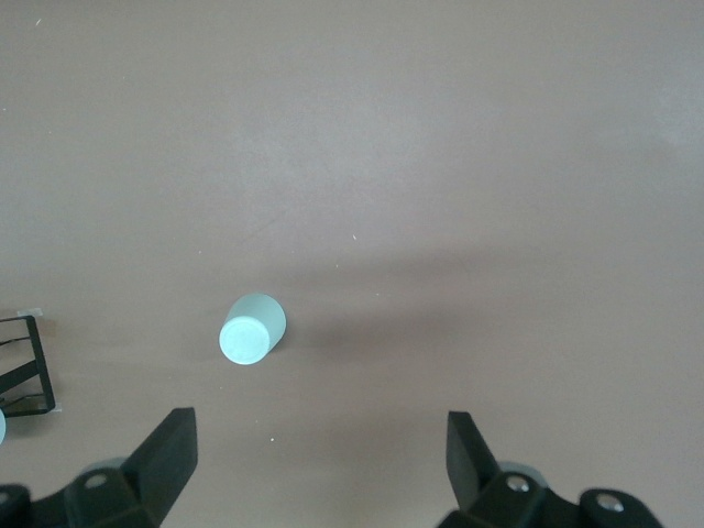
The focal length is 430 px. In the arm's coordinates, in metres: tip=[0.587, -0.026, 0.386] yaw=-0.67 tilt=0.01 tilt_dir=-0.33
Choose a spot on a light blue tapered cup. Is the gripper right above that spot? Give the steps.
Light blue tapered cup: at (255, 323)
Where the gripper would land: (340, 278)
Error right in the picture ~ -0.093 m
Error up in the picture ~ -0.038 m
Picture right, in the arm's axes = (cos(yaw), sin(yaw)) = (cos(-0.67), sin(-0.67)) = (0.784, -0.621)
Picture up, in the arm's axes = (-sin(yaw), cos(yaw)) = (0.621, 0.784)
Move = error right * picture right + error up * picture up = -0.093 * (0.784, -0.621) + (-0.038) * (0.621, 0.784) = (-0.097, 0.028) m
Goal = tip + move = (0.587, -0.026) + (-0.097, 0.028) = (0.490, 0.002) m
Length of the move = sqrt((-0.097)**2 + 0.028**2) = 0.101 m
Lined up (within 0.02 m)? 0.101 >= 0.02, so no
